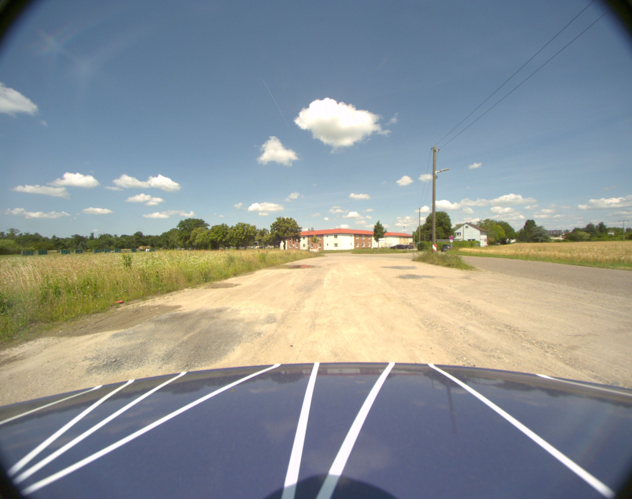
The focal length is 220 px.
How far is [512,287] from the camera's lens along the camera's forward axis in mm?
7626

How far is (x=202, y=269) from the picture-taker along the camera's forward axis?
10.5 meters

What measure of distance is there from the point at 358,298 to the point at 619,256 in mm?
16152

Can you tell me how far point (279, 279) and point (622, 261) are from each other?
16900 millimetres

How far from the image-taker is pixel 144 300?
22.6ft

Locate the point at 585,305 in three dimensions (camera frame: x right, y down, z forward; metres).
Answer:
(6.42, 1.29, 5.32)

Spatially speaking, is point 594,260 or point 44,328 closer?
point 44,328

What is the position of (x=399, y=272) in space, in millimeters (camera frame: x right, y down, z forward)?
(4482, 1121, 12039)

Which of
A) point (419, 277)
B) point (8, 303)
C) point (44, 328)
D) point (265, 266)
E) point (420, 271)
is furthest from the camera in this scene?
point (265, 266)

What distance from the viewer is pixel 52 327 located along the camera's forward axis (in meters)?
4.72

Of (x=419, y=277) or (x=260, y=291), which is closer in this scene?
(x=260, y=291)

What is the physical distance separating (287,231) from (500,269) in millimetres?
53448

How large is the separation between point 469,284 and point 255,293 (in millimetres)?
7932

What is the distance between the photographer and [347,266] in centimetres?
1664

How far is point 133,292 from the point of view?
22.7 ft

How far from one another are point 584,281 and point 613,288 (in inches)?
44.1

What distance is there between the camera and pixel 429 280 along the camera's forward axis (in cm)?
939

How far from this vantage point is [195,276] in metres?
10.2

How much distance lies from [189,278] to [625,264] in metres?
20.6

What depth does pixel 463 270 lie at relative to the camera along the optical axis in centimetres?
1164

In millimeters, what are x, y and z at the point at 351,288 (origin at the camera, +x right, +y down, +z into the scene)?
(1304, 1363, 8362)

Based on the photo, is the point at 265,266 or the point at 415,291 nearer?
the point at 415,291

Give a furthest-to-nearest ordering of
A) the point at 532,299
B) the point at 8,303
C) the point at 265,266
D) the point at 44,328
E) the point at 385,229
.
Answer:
the point at 385,229
the point at 265,266
the point at 532,299
the point at 8,303
the point at 44,328
